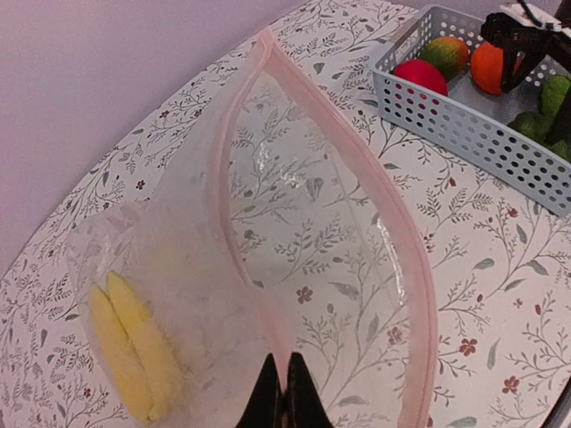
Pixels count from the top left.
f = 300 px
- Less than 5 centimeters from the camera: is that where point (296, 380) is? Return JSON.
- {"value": false}
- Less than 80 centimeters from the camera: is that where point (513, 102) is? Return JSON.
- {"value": true}
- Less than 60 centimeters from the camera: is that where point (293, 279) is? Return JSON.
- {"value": true}
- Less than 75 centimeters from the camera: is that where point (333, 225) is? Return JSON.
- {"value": true}
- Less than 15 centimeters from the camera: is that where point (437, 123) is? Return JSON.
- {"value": false}
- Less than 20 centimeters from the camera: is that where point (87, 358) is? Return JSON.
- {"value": false}
